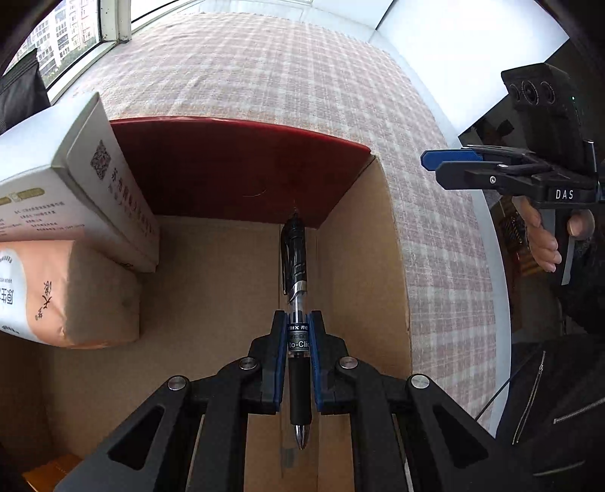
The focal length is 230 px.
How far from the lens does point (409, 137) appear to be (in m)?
0.29

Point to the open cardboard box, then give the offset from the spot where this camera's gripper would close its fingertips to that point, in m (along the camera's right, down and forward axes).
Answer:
[393, 242], offset (0.042, -0.041, -0.036)

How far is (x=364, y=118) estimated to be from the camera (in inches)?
10.56

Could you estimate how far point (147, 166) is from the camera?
0.10m

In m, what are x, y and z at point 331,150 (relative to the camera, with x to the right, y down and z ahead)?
(0.016, -0.053, 0.106)

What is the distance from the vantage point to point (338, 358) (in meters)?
0.08

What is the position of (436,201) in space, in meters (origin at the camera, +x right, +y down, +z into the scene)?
(0.177, -0.072, 0.256)

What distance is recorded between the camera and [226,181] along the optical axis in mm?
127

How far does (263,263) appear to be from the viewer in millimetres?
168

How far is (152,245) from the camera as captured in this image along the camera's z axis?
130 mm

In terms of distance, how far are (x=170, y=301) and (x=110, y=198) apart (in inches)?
3.49

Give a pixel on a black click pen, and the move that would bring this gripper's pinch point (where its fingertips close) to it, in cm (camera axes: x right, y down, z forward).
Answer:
(296, 265), offset (-0.1, -3.0, 0.2)

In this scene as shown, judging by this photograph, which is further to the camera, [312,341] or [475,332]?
[475,332]

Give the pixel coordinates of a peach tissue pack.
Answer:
(68, 291)

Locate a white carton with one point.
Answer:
(94, 189)

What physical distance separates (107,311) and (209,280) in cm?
7.7

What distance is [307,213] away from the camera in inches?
6.49

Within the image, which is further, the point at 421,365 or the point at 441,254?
the point at 441,254

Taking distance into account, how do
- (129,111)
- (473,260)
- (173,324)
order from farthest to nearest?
1. (473,260)
2. (129,111)
3. (173,324)

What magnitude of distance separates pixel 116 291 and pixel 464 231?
369 mm

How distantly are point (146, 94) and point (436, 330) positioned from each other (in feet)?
1.40
